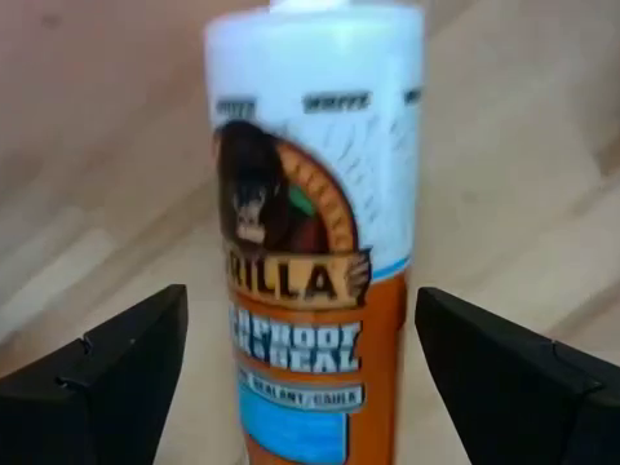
Query: According to the camera on the gripper, do we move up or down to point at the Gorilla sealant cartridge at column 314, row 62?
Result: Up
